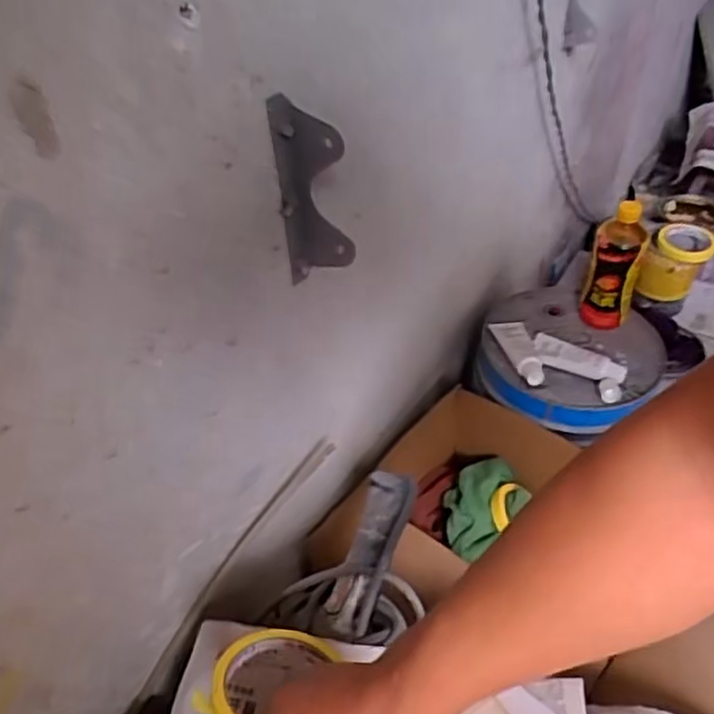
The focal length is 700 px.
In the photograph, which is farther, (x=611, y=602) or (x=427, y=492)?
(x=427, y=492)

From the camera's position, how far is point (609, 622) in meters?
0.341

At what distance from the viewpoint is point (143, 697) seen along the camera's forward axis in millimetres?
639

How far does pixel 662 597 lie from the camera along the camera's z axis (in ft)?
1.087

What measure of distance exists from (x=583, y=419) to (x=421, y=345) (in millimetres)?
249

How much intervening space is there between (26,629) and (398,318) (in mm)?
624

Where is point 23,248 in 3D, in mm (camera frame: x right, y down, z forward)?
(-184, -59, 383)

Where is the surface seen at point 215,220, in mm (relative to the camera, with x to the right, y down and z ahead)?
(-102, -99, 503)

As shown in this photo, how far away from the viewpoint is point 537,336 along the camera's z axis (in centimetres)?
104.4

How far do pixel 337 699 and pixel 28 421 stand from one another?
9.66 inches

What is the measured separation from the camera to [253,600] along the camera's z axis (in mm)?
756

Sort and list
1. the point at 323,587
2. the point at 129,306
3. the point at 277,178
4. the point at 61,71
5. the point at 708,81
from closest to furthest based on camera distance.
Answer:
the point at 61,71
the point at 129,306
the point at 277,178
the point at 323,587
the point at 708,81

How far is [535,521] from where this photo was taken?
360 millimetres

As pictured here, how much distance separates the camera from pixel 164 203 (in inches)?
18.08

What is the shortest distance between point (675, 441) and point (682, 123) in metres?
2.106

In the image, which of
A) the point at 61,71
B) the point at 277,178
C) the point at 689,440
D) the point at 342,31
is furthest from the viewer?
the point at 342,31

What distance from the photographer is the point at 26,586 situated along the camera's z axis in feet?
1.545

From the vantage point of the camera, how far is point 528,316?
1081 millimetres

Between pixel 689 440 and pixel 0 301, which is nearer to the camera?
pixel 689 440

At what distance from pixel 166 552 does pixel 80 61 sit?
1.293 ft

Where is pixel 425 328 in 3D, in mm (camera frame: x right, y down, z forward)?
(100, -42, 1018)

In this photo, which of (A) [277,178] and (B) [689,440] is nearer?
(B) [689,440]

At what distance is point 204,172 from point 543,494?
30.6 centimetres
